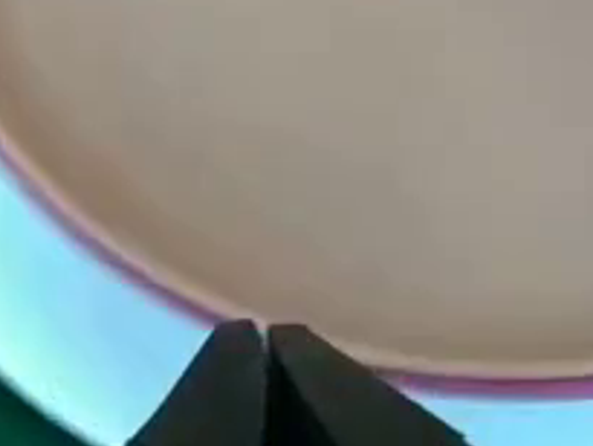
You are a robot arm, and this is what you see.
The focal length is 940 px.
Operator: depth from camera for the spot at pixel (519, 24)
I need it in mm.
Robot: 178
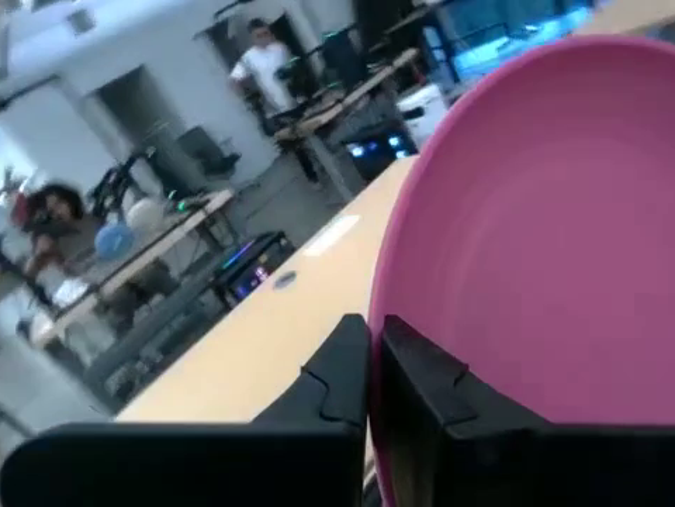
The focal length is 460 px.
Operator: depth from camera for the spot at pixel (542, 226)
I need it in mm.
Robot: 148
